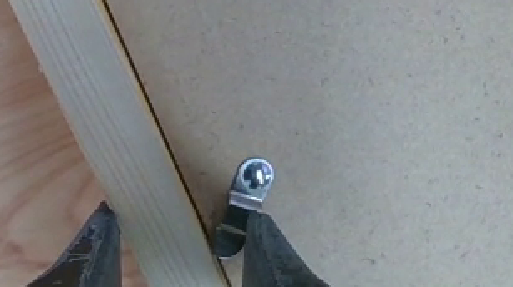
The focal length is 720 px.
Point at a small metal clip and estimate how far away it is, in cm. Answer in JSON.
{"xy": [253, 177], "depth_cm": 16.2}
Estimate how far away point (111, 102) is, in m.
0.141
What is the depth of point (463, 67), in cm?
15.8
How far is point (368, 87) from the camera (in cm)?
15.8
